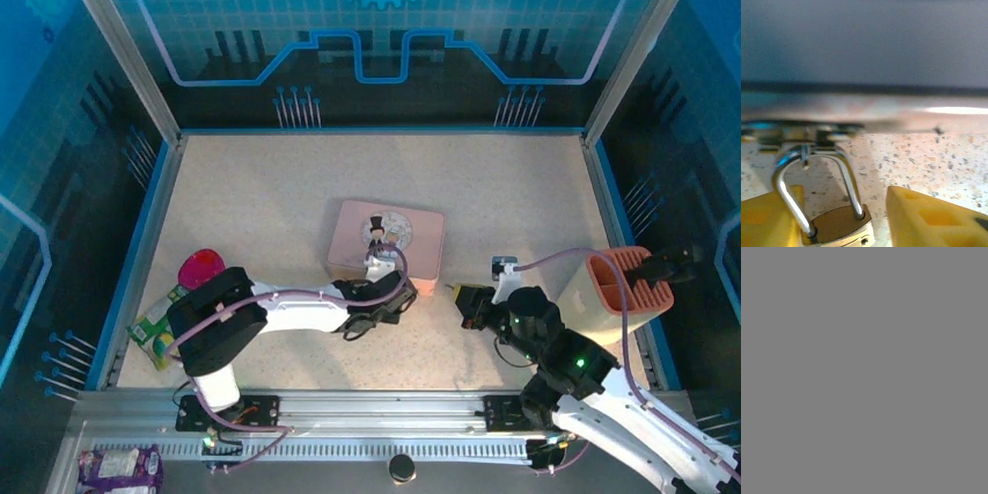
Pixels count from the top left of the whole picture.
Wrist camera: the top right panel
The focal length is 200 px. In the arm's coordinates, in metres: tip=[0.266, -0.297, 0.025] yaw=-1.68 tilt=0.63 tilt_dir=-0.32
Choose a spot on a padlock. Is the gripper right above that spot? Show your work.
Padlock: at (837, 228)
Where the gripper would land: (840, 191)
Offset right in the picture ≈ -0.004 m
Offset up in the picture ≈ -0.011 m
Picture right, in the arm's axes = (cos(yaw), sin(yaw)) = (cos(-1.68), sin(-1.68)) = (-0.109, -0.994)
Picture up, in the arm's axes = (-sin(yaw), cos(yaw)) = (0.994, -0.109)
Move = offset right * picture right + offset up * picture up = -0.004 * (-0.109, -0.994) + (-0.011) * (0.994, -0.109) = (-0.010, 0.005) m
Goal = tip + move = (0.266, -0.297) + (-0.010, 0.005) = (0.256, -0.292) m
Distance to move = sqrt((-0.010)^2 + 0.005^2) = 0.011 m
Lined up (within 0.02 m)? 0.011 < 0.02, so yes
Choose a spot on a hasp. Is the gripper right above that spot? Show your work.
Hasp: at (798, 134)
Where the gripper would land: (840, 191)
Offset right in the picture ≈ -0.019 m
Offset up in the picture ≈ 0.025 m
Picture right, in the arm's axes = (cos(yaw), sin(yaw)) = (cos(-1.68), sin(-1.68)) = (-0.109, -0.994)
Picture up, in the arm's axes = (-sin(yaw), cos(yaw)) = (0.994, -0.109)
Move = offset right * picture right + offset up * picture up = -0.019 * (-0.109, -0.994) + 0.025 * (0.994, -0.109) = (0.027, 0.016) m
Goal = tip + move = (0.266, -0.297) + (0.027, 0.016) = (0.293, -0.281) m
Distance to move = sqrt(0.027^2 + 0.016^2) = 0.031 m
Lined up (within 0.02 m)? 0.031 >= 0.02, so no
